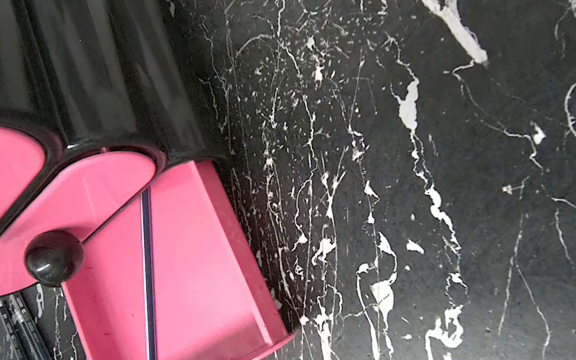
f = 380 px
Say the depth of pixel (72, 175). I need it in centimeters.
21.1 cm
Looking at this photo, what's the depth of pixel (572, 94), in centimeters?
17.9 cm
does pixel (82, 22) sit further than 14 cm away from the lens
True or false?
true
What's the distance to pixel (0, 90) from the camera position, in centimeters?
17.8 cm
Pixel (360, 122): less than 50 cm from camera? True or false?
true
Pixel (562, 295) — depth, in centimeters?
17.5 cm
